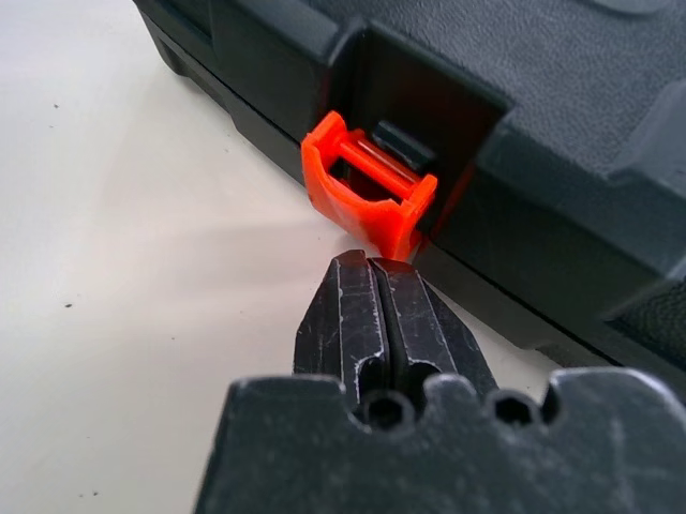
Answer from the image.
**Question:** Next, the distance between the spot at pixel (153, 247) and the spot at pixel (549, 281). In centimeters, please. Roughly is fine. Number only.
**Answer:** 11

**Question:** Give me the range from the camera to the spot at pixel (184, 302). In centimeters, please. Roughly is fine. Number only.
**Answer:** 12

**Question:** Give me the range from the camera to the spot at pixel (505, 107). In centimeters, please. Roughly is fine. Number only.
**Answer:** 7

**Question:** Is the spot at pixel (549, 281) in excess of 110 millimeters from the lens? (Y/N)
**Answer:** N

